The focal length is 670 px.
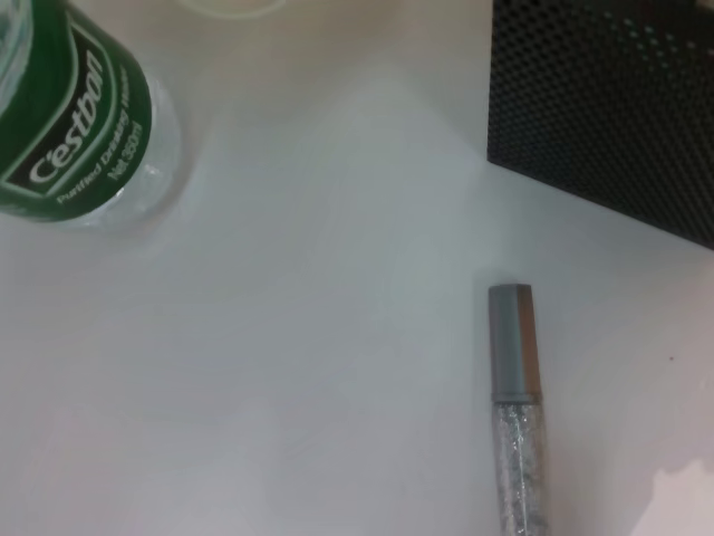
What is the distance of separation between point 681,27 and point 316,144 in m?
0.13

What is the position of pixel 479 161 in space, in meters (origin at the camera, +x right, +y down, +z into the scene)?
(0.035, -0.033, 0.205)

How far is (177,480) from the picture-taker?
20.8 centimetres

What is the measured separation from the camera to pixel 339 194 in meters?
0.21

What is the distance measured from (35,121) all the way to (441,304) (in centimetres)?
11.7

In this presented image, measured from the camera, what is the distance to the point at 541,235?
0.20m

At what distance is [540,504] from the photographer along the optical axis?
0.616ft

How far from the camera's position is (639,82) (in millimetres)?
120

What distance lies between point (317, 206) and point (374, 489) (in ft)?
0.29

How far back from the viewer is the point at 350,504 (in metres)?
0.20

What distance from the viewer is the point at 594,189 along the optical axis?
0.608ft

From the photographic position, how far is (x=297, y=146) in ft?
0.71

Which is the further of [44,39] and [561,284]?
[561,284]

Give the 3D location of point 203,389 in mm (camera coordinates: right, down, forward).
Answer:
(-50, 37, 211)

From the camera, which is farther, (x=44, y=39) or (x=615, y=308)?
(x=615, y=308)

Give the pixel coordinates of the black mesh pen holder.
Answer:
(615, 111)

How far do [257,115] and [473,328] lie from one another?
0.10 meters

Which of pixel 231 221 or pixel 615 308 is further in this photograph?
pixel 231 221
